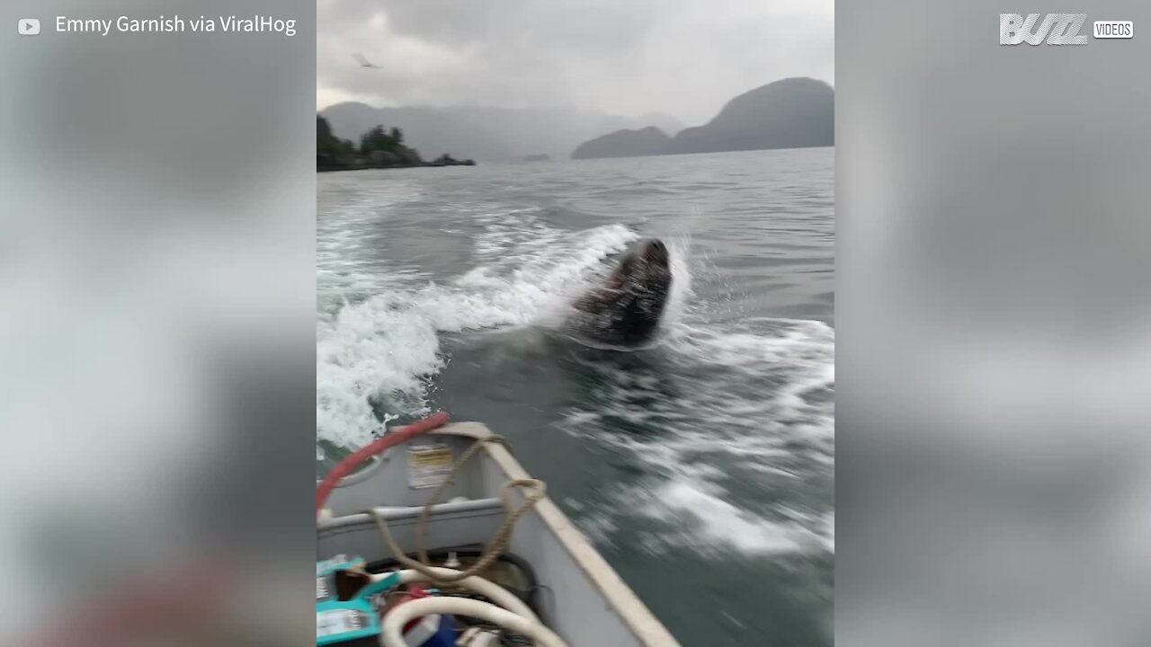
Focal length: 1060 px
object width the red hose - 0.04 metres.
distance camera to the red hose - 3.02 metres.
